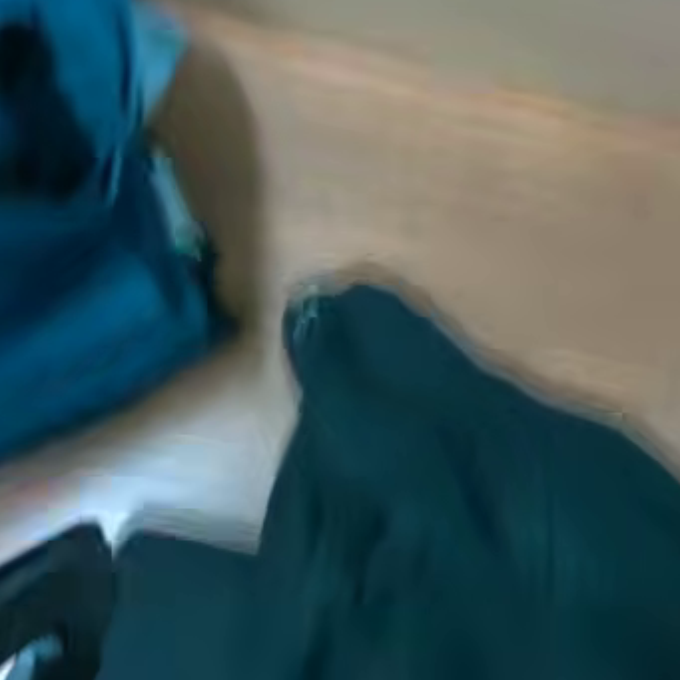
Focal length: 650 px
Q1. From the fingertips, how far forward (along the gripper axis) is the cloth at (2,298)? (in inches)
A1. Approximately 4.4 inches.

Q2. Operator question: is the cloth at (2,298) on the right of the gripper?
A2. No.

